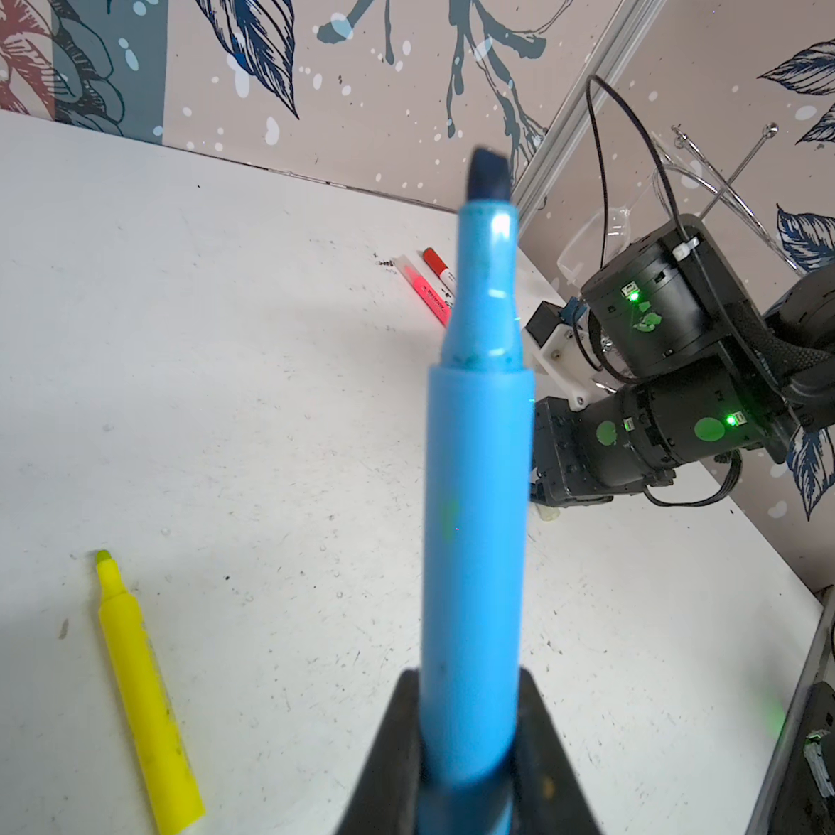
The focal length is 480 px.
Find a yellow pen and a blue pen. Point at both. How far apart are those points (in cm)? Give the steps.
Yellow pen: pixel (173, 792), depth ≈ 18.6 cm
Blue pen: pixel (481, 386), depth ≈ 5.9 cm
Offset in the image plane ≈ 18.1 cm
Depth offset = 18.6 - 5.9 = 12.7 cm
Total distance = √(offset in the image plane² + depth offset²) = √(18.1² + 12.7²) = 22.1 cm
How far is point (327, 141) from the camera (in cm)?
61.3
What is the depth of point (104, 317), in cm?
31.7
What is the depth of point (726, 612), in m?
0.470
